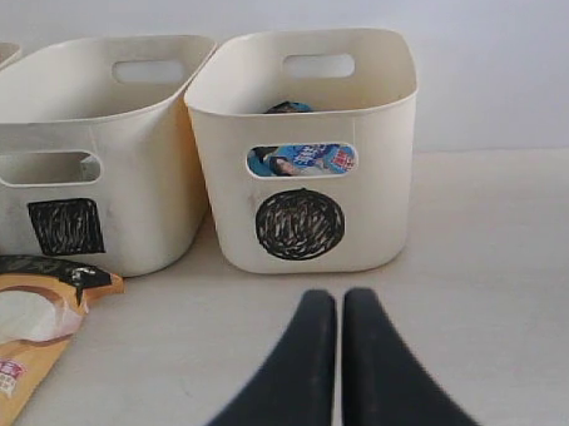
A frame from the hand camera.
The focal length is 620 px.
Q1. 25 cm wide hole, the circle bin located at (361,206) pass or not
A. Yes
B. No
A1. A

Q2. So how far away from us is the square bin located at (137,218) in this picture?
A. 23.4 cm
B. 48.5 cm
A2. B

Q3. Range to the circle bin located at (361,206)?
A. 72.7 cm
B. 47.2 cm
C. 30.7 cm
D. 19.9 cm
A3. B

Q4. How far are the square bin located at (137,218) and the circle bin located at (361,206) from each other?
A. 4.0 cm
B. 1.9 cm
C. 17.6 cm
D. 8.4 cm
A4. C

